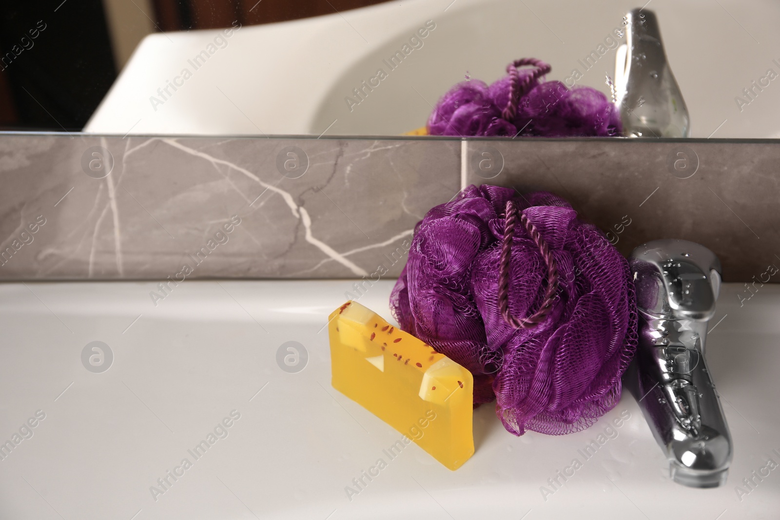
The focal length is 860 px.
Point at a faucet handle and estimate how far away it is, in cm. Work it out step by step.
Position in the image: (675, 280)
Endpoints: (630, 257), (716, 298)
Size in pixels = sqrt((716 - 630)^2 + (298 - 257)^2) = 95 px
True size ≈ 4.4 cm
Distance from the camera = focal length * true size / size in pixels = 860 * 4.4 / 95 = 39.8 cm
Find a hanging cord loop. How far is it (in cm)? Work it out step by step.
Position in the image: (505, 270)
Endpoints: (511, 200), (530, 327)
Size in pixels = sqrt((530 - 511)^2 + (327 - 200)^2) = 128 px
True size ≈ 5.7 cm
Distance from the camera = focal length * true size / size in pixels = 860 * 5.7 / 128 = 38.3 cm
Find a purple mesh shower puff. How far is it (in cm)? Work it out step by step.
Position in the image: (500, 352)
Endpoints: (427, 214), (614, 405)
Size in pixels = sqrt((614 - 427)^2 + (405 - 214)^2) = 267 px
True size ≈ 12.5 cm
Distance from the camera = focal length * true size / size in pixels = 860 * 12.5 / 267 = 40.3 cm
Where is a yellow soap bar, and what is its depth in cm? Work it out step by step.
Position in the image: (403, 383)
Endpoints: (330, 316), (474, 448)
Size in pixels = sqrt((474 - 330)^2 + (448 - 316)^2) = 195 px
True size ≈ 9.0 cm
Distance from the camera = focal length * true size / size in pixels = 860 * 9.0 / 195 = 39.7 cm
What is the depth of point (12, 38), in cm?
45.3
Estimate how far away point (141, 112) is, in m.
0.463
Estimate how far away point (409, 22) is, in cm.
44.3
